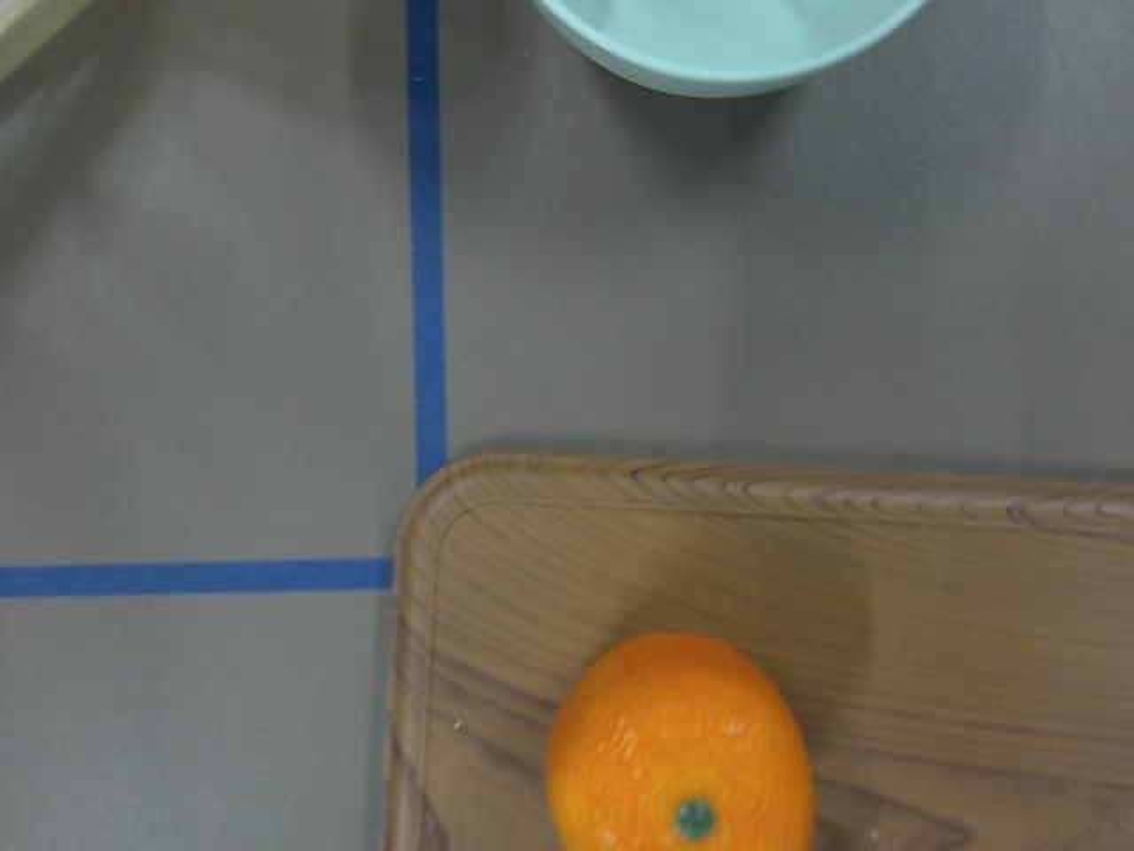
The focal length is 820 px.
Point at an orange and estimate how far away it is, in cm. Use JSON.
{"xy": [675, 745], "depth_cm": 20.5}
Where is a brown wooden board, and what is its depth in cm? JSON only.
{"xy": [939, 621], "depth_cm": 25.1}
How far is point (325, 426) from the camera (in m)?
0.26
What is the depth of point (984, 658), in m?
0.25
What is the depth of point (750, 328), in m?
0.26
